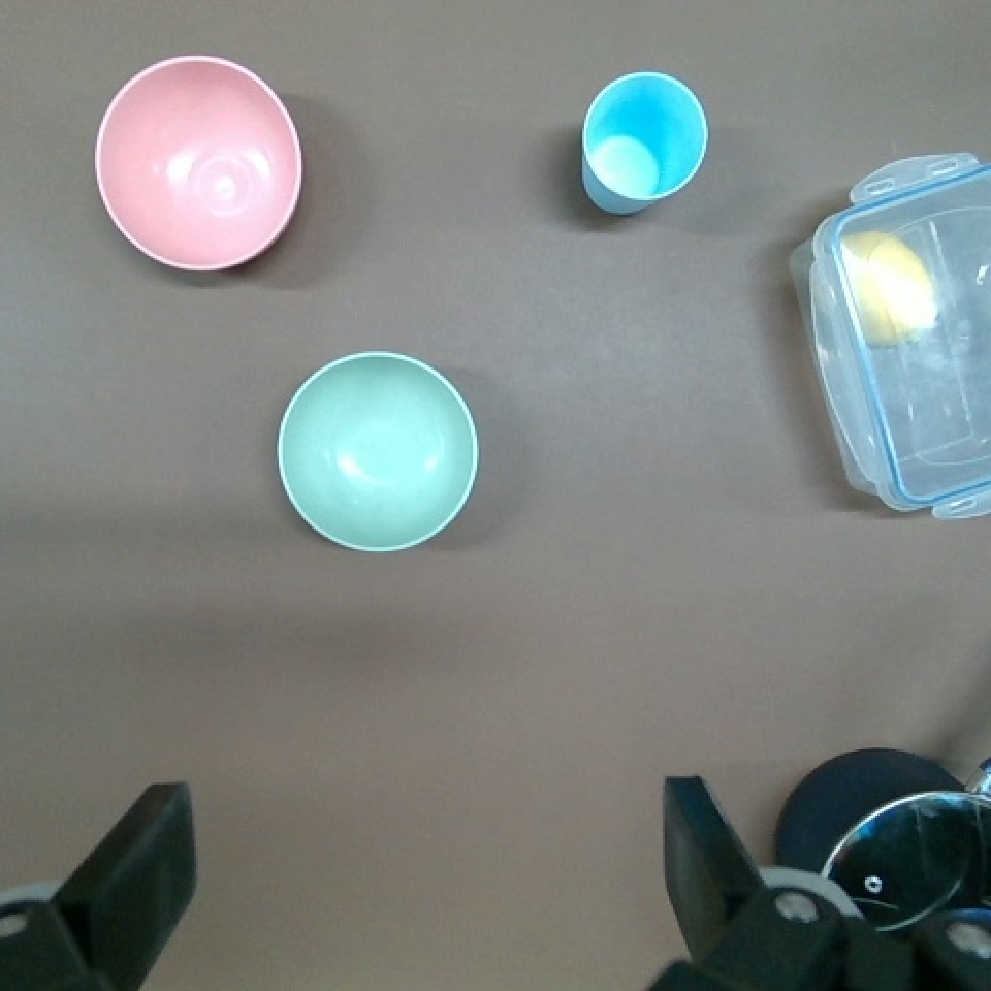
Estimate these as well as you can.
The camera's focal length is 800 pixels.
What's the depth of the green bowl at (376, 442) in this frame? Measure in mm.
It's about 570 mm away.

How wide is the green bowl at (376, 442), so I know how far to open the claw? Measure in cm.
I'd estimate 13.5 cm.

